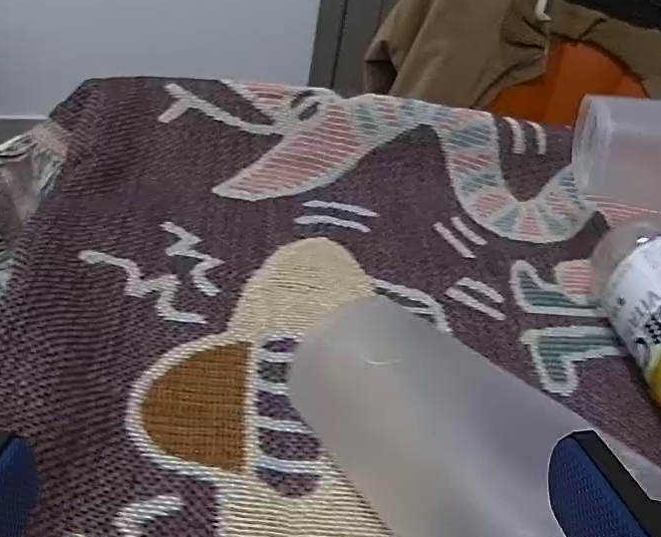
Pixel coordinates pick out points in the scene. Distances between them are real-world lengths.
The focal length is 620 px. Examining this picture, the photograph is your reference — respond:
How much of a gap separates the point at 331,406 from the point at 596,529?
0.404 ft

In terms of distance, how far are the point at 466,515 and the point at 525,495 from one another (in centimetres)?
1.8

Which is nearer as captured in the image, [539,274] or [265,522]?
[265,522]

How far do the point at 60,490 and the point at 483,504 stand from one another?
0.135m

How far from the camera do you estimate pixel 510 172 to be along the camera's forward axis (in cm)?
40.1

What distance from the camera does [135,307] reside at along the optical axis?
0.263 m

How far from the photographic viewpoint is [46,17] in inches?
56.69

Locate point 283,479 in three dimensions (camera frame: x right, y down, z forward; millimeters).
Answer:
(-16, 78, 216)

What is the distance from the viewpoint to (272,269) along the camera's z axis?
30.5 cm

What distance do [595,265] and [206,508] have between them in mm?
235

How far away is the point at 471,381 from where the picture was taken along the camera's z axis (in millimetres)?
187

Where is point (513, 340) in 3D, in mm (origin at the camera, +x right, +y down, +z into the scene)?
(92, 36, 297)

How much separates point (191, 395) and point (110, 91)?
0.209 m

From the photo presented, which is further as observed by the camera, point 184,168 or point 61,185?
point 184,168

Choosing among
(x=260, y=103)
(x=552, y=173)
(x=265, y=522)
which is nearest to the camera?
(x=265, y=522)

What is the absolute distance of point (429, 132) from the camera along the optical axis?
0.387 meters

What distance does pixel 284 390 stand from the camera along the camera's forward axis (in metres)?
0.250

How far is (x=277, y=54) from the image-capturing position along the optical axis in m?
1.611

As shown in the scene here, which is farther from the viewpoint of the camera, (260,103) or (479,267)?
(260,103)

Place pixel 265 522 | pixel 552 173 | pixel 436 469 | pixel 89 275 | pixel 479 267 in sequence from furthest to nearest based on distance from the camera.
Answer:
pixel 552 173, pixel 479 267, pixel 89 275, pixel 265 522, pixel 436 469

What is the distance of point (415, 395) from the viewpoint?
0.186m

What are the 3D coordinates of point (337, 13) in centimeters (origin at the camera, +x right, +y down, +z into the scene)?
(2.5, -68.1, 154.6)

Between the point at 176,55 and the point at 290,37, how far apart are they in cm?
31.6
